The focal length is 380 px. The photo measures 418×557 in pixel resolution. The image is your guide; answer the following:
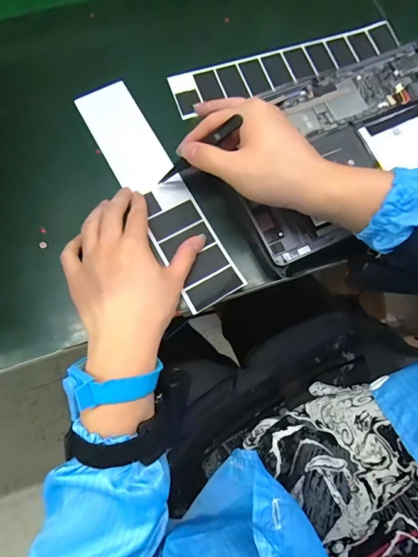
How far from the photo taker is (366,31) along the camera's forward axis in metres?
0.436

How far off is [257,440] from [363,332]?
19.8cm

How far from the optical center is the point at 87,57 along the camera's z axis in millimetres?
421

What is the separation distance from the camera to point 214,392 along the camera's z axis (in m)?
0.477

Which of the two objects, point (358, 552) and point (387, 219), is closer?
point (358, 552)

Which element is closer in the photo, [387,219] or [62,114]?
[387,219]

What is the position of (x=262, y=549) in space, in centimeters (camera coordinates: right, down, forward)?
(2.9, 14.8, 20.7)

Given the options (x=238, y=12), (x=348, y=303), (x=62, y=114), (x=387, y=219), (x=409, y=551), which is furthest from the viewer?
(x=348, y=303)

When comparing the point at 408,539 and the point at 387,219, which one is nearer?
the point at 408,539

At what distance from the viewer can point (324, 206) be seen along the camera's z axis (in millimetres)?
296

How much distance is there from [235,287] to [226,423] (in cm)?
18.1

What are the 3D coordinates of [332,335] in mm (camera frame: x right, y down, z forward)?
(162, 75, 497)

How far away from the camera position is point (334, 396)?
1.177 feet

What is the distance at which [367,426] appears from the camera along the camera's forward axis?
29.6cm

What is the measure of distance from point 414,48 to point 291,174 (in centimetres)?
25.0

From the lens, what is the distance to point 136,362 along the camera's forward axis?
29.1 cm

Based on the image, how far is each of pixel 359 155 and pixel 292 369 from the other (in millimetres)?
261

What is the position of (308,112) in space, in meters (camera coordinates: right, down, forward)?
(0.100, -0.167, 0.382)

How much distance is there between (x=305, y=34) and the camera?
0.458 meters

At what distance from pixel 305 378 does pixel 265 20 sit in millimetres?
428

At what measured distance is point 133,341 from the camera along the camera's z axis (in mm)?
293

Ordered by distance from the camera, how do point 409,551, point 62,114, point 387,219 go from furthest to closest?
point 62,114 > point 387,219 > point 409,551

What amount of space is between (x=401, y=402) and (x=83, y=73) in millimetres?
442
